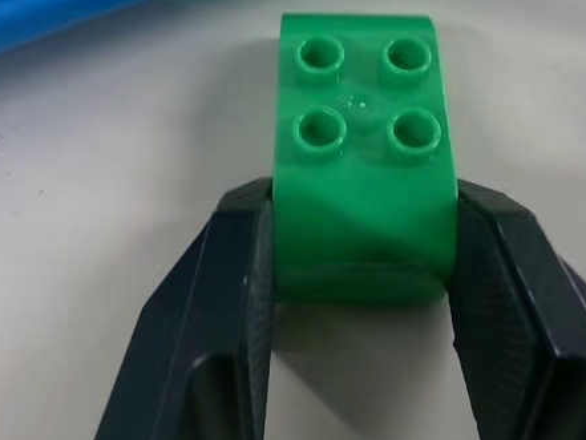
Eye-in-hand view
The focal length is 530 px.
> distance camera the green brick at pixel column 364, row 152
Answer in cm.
9.0 cm from the camera.
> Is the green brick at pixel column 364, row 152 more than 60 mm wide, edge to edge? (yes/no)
no
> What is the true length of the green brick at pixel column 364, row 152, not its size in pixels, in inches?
Probably 2.2 in.
